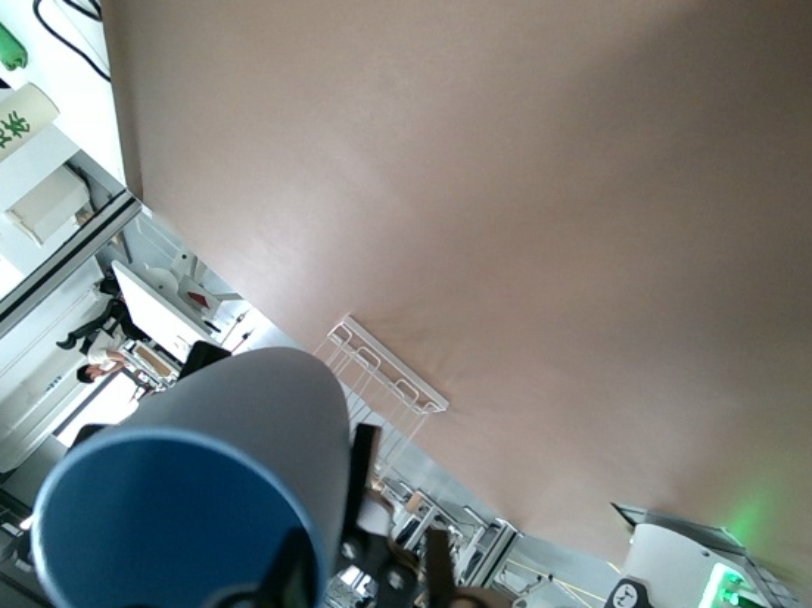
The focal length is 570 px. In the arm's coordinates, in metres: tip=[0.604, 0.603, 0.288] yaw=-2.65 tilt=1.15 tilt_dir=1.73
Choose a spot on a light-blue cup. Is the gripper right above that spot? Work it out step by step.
Light-blue cup: at (165, 514)
Where the gripper would land: (752, 18)
Error right in the picture: about -0.069 m
Error up in the picture: about -0.024 m
Picture right, in the arm's axes = (cos(yaw), sin(yaw)) = (cos(-2.65), sin(-2.65)) = (-0.882, -0.472)
Picture up, in the arm's axes = (-sin(yaw), cos(yaw)) = (0.472, -0.882)
Move = error right * picture right + error up * picture up = -0.069 * (-0.882, -0.472) + (-0.024) * (0.472, -0.882) = (0.050, 0.054) m
Target = tip + move = (0.604, 0.603) + (0.050, 0.054) = (0.654, 0.657) m
Distance to move = sqrt(0.050^2 + 0.054^2) = 0.074 m
Lined up (within 0.02 m)? 0.074 >= 0.02, so no
